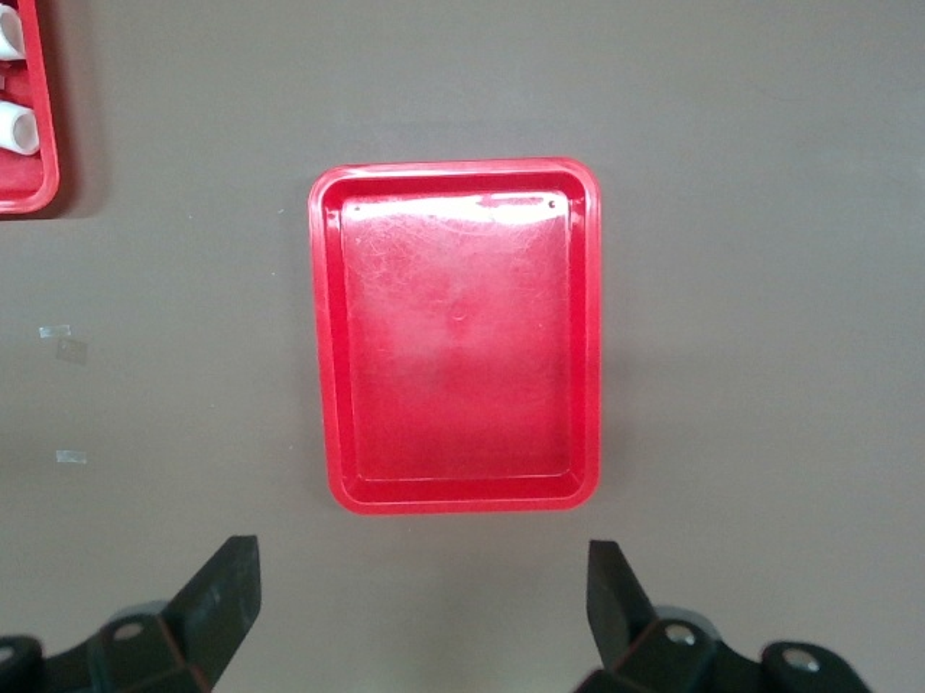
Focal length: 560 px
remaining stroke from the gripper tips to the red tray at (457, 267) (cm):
38.8
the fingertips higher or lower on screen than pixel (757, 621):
higher
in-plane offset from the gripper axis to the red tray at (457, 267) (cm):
0.6 right and 9.3 up
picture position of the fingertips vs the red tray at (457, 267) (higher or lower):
lower
